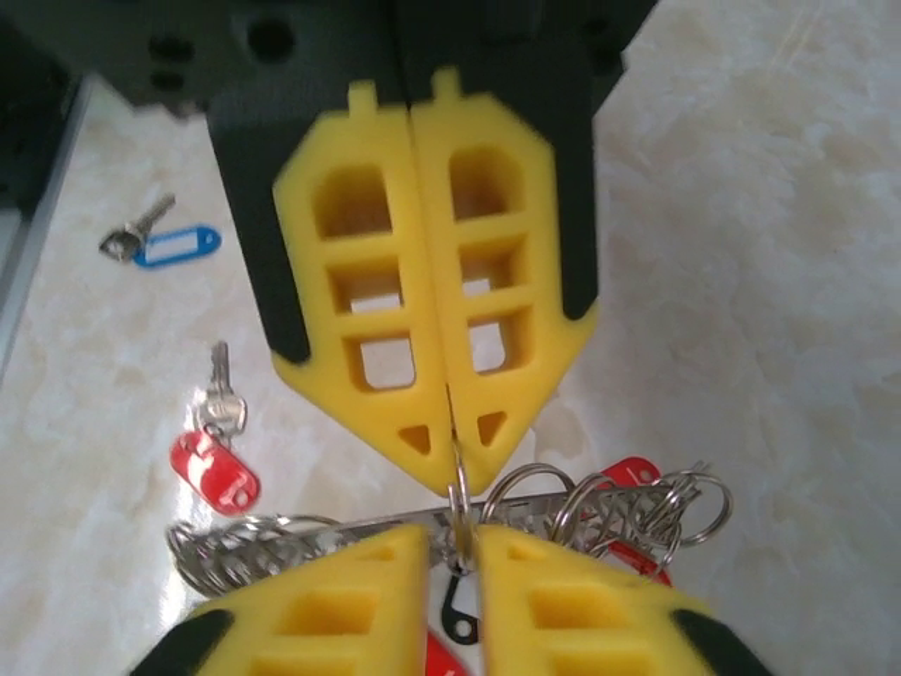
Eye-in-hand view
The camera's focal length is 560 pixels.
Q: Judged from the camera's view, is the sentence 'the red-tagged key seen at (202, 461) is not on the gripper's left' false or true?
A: False
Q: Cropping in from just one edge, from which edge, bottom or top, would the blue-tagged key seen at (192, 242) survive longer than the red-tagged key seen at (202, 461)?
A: Bottom
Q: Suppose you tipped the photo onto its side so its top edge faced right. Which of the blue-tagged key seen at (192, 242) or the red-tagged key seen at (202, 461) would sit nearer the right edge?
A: The blue-tagged key
